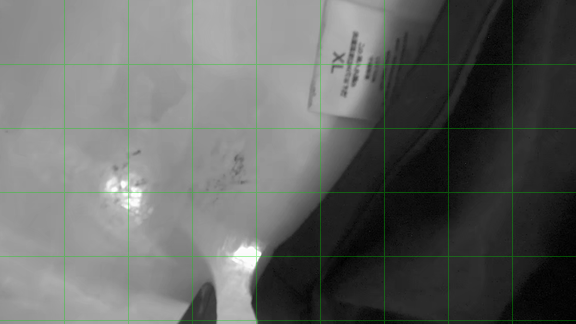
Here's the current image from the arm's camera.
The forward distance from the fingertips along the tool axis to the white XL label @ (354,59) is 2.1 centimetres.
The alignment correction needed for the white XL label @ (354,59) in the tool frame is 2.9 centimetres right and 7.5 centimetres up.
